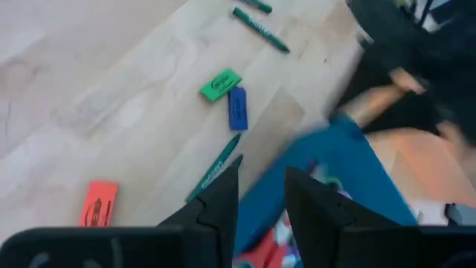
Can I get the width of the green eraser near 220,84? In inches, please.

0.8

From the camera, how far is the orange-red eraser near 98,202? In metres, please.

0.183

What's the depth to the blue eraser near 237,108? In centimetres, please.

25.9

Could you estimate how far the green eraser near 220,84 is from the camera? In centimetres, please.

25.3

